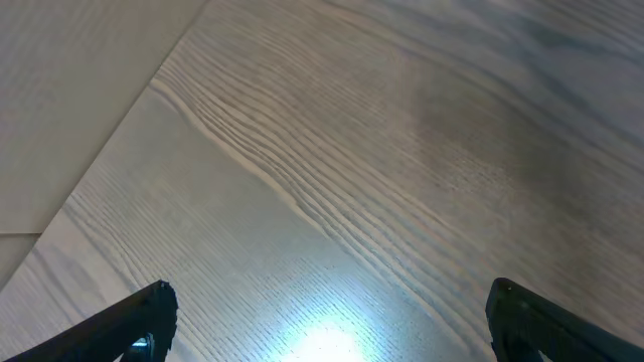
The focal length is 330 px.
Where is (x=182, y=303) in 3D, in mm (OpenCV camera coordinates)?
(-154, 132, 353)

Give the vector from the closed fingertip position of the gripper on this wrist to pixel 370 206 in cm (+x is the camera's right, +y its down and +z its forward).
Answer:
(4.6, -1.0, 22.0)

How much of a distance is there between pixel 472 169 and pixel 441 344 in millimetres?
157

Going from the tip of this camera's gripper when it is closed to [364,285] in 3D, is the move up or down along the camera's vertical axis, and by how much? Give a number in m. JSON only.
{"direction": "down", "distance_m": 0.063}

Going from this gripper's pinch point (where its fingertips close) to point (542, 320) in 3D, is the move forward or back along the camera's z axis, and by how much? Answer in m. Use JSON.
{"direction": "back", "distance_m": 0.024}

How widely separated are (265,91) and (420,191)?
0.659 feet

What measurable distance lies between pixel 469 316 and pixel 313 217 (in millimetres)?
165

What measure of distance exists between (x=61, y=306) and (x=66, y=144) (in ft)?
0.650

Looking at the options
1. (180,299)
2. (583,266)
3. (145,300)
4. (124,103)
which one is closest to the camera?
(145,300)

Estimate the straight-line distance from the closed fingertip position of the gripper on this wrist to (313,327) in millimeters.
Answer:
241

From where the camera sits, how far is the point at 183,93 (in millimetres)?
396

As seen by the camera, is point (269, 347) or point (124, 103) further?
point (124, 103)

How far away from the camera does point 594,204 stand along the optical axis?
26.7 centimetres

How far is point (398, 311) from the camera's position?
29.4cm

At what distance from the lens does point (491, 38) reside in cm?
30.9

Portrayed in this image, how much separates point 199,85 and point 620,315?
0.461 metres

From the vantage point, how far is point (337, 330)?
1.003 feet

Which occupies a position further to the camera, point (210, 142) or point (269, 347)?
point (210, 142)

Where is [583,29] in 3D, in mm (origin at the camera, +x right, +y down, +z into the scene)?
(231, -136, 289)

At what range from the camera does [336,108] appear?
0.341m

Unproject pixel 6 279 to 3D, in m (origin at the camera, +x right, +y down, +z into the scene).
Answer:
(-0.418, 0.128, 0.427)

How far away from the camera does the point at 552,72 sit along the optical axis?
0.290 m

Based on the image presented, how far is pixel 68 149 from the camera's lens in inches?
15.55

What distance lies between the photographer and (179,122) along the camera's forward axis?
391 mm

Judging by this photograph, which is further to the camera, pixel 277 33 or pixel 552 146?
pixel 277 33

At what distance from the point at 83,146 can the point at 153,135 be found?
0.305ft

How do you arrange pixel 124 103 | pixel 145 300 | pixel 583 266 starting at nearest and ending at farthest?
pixel 145 300
pixel 583 266
pixel 124 103
